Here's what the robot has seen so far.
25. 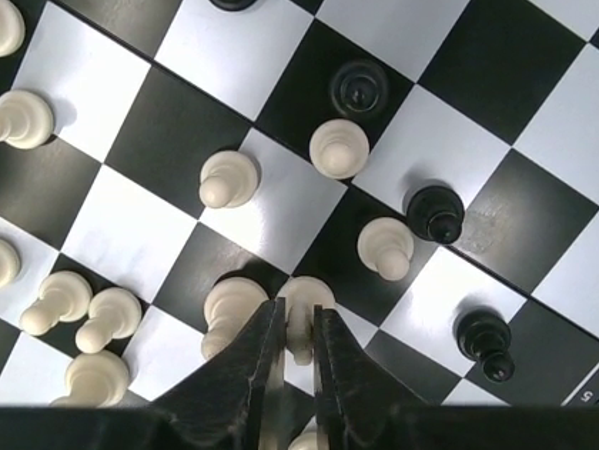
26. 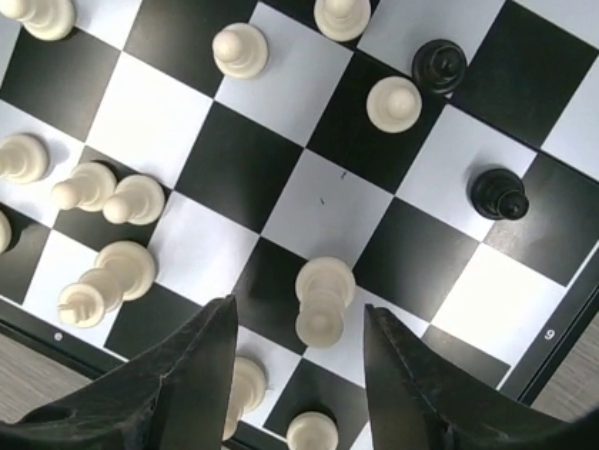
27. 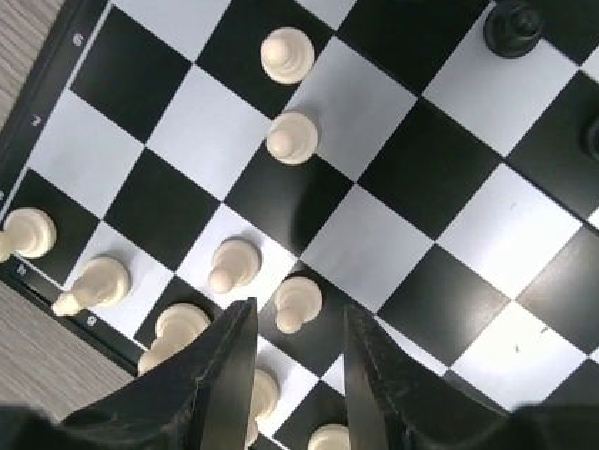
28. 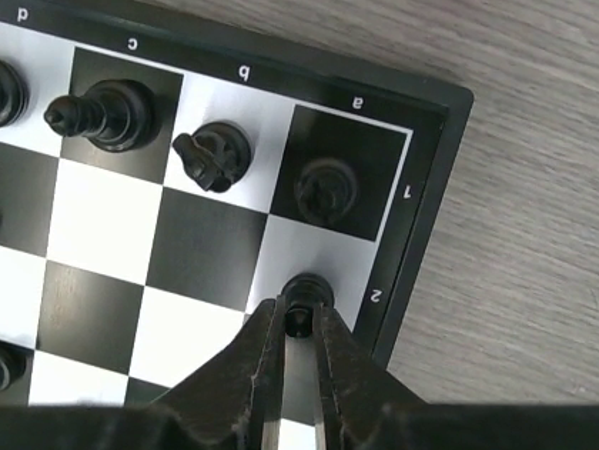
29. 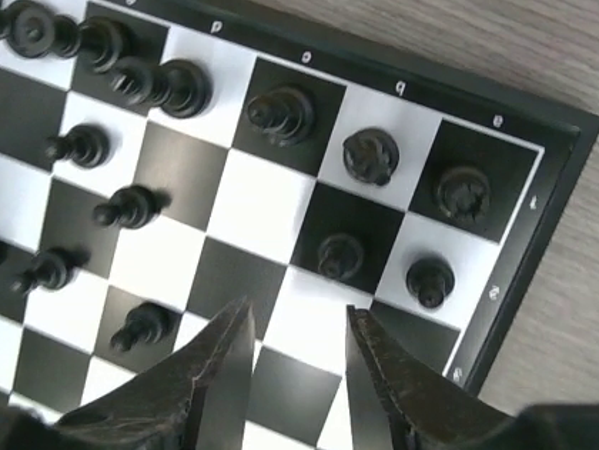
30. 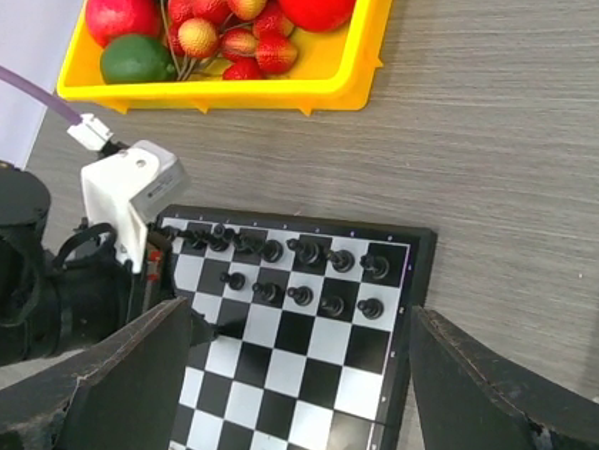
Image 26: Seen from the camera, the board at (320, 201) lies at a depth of 17.6 centimeters.
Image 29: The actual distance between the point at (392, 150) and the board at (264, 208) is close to 4.8 centimeters.
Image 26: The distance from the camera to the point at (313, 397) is 19.1 centimeters.
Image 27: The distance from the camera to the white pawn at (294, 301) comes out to 17.5 centimeters.
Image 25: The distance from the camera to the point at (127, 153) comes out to 15.9 centimeters.
